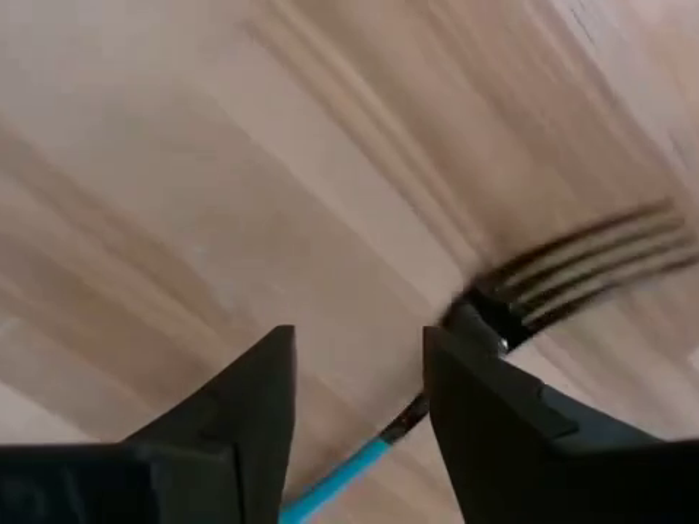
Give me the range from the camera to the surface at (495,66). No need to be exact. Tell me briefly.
The surface at (495,66) lies at roughly 12 centimeters from the camera.
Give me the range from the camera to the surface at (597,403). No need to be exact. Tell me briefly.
The surface at (597,403) lies at roughly 16 centimeters from the camera.
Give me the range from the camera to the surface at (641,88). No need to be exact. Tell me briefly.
The surface at (641,88) lies at roughly 14 centimeters from the camera.
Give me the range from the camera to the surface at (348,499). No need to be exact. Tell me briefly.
The surface at (348,499) lies at roughly 15 centimeters from the camera.
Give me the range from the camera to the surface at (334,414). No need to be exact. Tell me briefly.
The surface at (334,414) lies at roughly 14 centimeters from the camera.
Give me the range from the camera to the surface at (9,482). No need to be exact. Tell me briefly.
The surface at (9,482) lies at roughly 3 centimeters from the camera.
